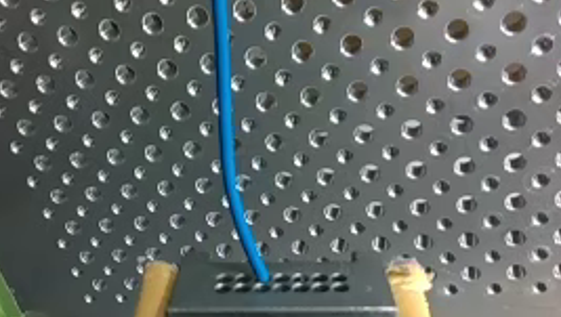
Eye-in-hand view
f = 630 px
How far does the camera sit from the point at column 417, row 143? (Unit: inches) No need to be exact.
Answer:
Estimated at 11 inches.
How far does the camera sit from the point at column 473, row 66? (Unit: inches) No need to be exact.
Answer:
Estimated at 10 inches.
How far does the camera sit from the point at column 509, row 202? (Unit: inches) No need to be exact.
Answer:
Estimated at 11 inches.
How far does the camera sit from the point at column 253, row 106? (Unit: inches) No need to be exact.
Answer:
Estimated at 11 inches.
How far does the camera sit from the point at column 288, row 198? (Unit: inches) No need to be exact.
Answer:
Estimated at 12 inches.
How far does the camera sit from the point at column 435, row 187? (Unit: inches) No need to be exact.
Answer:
Estimated at 11 inches.
